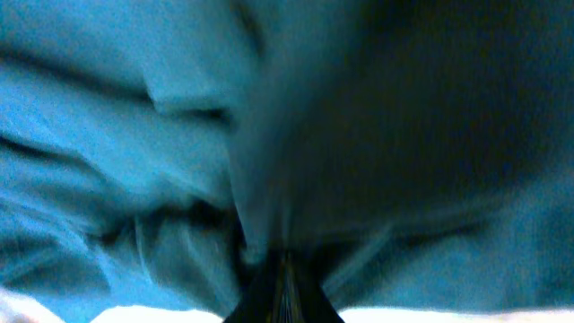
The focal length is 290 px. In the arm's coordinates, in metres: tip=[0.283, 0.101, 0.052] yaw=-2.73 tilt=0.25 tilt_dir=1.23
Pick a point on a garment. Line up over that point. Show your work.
Garment: at (339, 129)
Where the gripper would land: (296, 208)
Error right in the image: about 0.015 m
Error up in the image: about 0.031 m
Image right, in the arm's axes = (cos(yaw), sin(yaw)) = (cos(-2.73), sin(-2.73)) = (-0.916, -0.400)
Image up, in the arm's axes = (-sin(yaw), cos(yaw)) = (0.400, -0.916)
Move = error right * image right + error up * image up = 0.015 * (-0.916, -0.400) + 0.031 * (0.400, -0.916) = (-0.001, -0.034) m
Goal = tip + move = (0.283, 0.101) + (-0.001, -0.034) = (0.282, 0.067) m
Length of the move = sqrt((-0.001)^2 + (-0.034)^2) = 0.034 m
Lined up before the move (within 0.02 m)? 0.034 >= 0.02, so no
